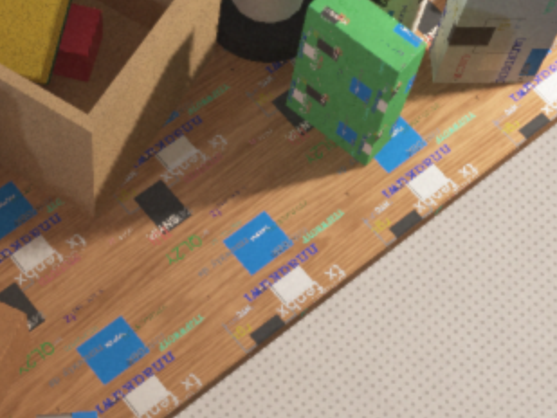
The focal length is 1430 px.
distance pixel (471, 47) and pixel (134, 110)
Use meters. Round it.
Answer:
0.3 m.
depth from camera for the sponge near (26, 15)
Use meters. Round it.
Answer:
1.2 m.
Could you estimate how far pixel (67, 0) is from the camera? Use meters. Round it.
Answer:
1.2 m.
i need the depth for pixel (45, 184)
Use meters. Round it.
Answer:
1.2 m.
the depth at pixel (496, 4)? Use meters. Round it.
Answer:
1.2 m.
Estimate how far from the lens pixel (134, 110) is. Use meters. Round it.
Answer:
1.2 m.
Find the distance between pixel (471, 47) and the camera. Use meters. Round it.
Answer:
1.3 m.
